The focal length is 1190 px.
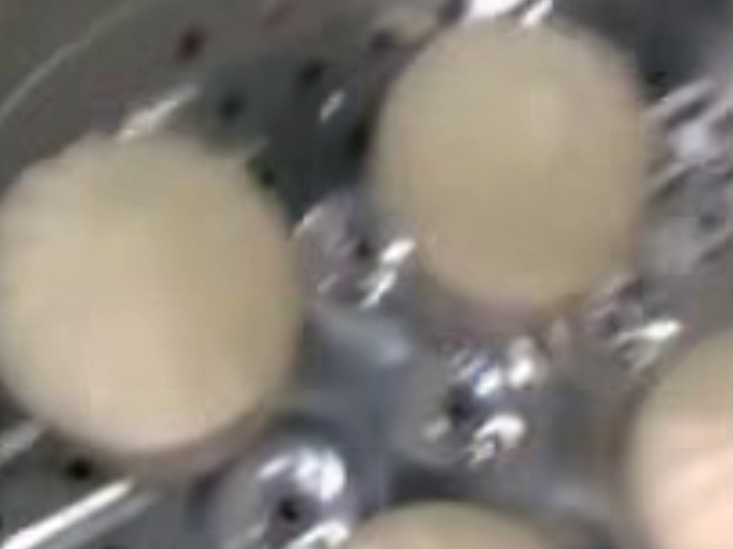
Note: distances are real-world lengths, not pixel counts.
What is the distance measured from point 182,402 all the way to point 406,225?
0.076 metres

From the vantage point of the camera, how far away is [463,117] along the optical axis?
313 millimetres

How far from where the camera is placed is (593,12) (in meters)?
0.345

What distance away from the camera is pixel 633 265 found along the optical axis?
321 mm

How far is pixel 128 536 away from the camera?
305 millimetres

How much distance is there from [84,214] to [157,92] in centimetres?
6.4

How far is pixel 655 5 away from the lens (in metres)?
0.336

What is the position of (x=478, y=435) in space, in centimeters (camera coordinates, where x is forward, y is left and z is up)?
(31.2, -3.0, -4.3)

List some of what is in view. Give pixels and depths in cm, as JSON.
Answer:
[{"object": "baozi", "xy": [139, 290], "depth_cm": 28.7}, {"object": "perforated floor", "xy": [88, 529], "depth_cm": 30.5}]

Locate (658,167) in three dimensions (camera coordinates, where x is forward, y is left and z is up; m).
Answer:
(0.329, -0.083, 0.030)

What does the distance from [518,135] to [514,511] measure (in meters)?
0.098

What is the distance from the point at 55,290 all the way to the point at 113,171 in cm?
3.3

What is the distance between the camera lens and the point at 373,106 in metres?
0.346

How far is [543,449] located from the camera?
1.020 ft

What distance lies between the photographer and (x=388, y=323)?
32.0cm
